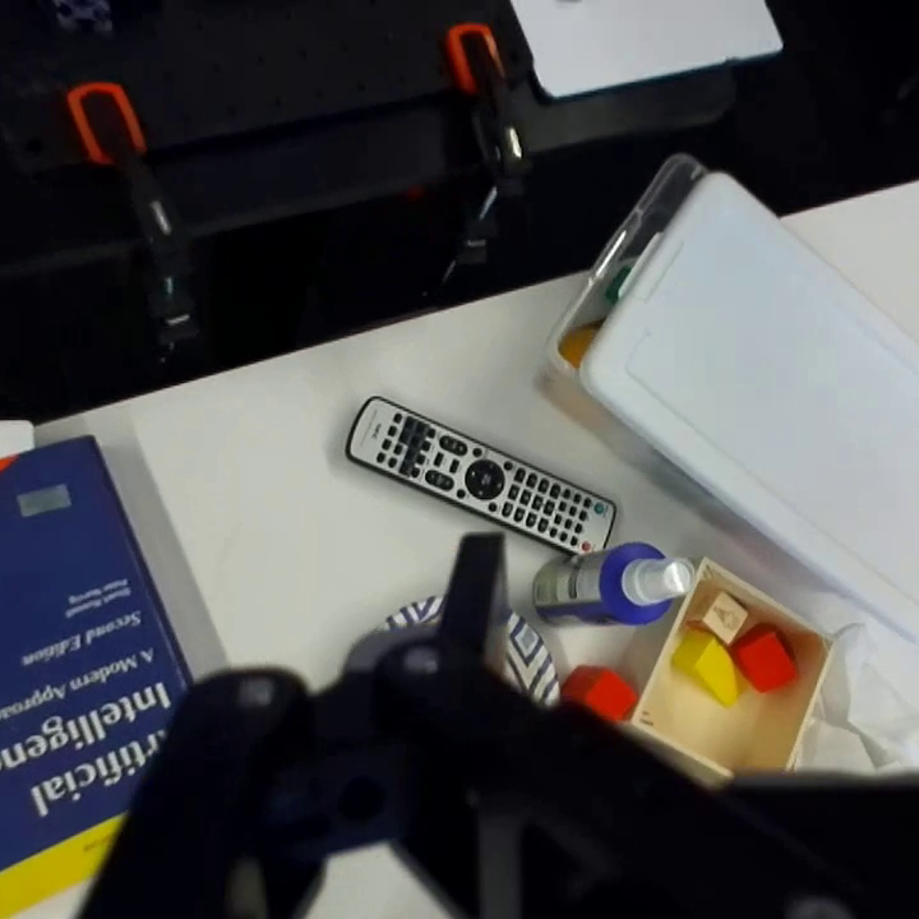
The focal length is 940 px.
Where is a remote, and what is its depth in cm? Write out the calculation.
Location: (410, 448)
Edges: (353, 424), (611, 535)
Size in the image = sqrt((611 - 353)^2 + (535 - 424)^2) = 281 px
Actual size: about 21.1 cm
Depth = focal length * actual size / size in the image = 940 * 21.1 / 281 = 70.6 cm
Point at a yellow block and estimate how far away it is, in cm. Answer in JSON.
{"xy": [700, 659], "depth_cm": 73.9}
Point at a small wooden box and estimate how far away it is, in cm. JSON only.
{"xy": [721, 742], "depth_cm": 75.2}
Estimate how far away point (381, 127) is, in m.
0.563
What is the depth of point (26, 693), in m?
0.539
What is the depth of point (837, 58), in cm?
202.3
